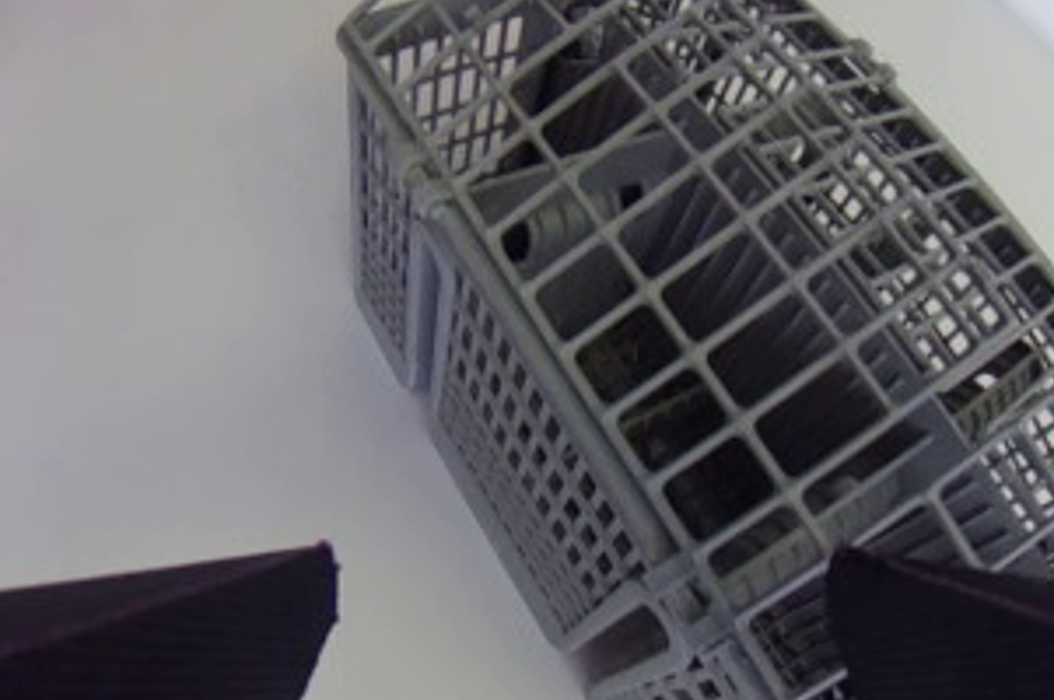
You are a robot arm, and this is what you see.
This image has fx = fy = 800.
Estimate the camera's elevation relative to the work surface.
9.7 in
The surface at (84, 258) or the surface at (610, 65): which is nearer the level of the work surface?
the surface at (84, 258)
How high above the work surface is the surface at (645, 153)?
4.6 in
